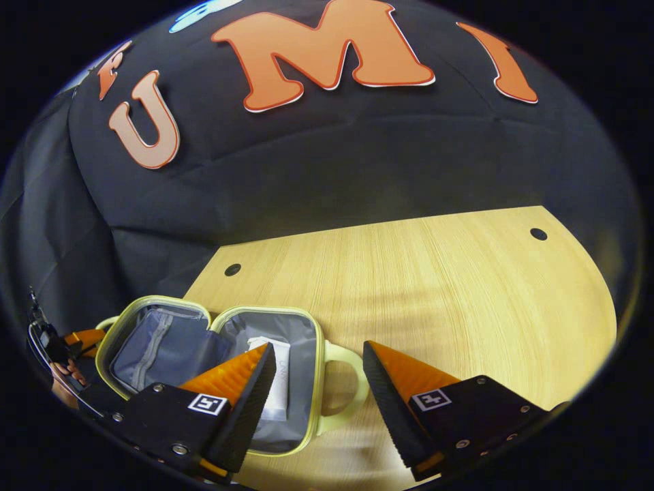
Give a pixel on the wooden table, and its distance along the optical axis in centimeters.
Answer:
[419, 286], 38.1 centimeters

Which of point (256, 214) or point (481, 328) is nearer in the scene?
point (481, 328)

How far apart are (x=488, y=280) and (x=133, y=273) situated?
108.6 centimetres

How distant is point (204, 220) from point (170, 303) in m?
0.301

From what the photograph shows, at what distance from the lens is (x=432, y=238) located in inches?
18.66

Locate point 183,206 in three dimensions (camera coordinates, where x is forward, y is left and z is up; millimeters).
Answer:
(518, 404, 128)

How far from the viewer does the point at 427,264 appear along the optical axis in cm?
41.7

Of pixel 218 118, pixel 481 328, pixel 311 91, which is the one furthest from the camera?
pixel 218 118

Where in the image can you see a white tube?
(278, 382)

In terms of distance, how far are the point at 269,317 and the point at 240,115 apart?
1.454 feet

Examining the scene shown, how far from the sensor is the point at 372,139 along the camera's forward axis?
378 mm

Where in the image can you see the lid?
[161, 341]

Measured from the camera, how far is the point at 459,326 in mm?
292

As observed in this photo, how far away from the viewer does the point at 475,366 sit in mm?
226

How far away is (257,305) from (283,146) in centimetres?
38.4

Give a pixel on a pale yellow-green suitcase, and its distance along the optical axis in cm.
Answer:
(320, 402), 20.2 cm

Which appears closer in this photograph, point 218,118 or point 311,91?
point 311,91

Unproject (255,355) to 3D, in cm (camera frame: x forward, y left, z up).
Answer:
(12.0, 4.5, -8.1)

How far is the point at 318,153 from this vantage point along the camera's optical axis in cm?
41.2

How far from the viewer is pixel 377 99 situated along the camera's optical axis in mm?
310

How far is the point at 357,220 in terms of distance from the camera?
0.554 meters
